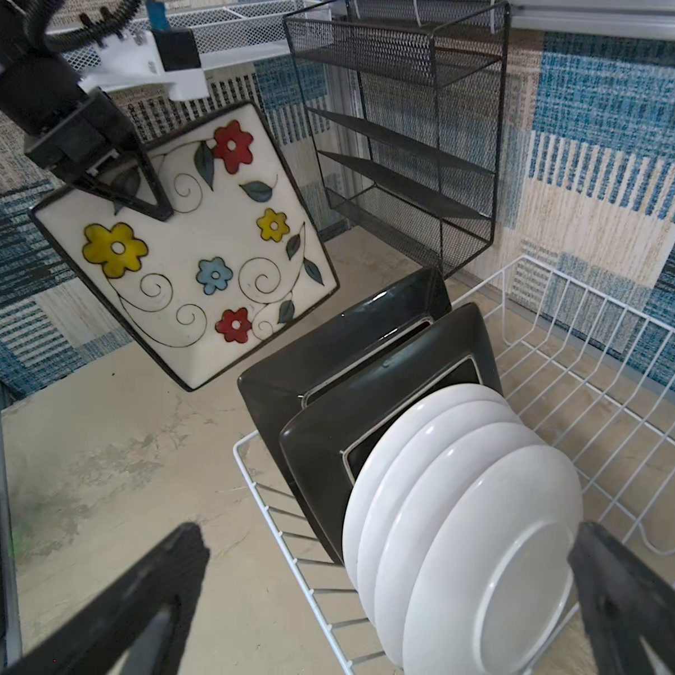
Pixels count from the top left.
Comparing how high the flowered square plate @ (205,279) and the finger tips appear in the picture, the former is higher.
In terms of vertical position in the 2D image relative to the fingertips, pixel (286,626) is further down.
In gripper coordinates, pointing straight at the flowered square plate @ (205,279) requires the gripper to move down.
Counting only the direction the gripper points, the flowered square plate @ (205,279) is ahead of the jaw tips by 322 millimeters.
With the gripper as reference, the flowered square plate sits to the left.
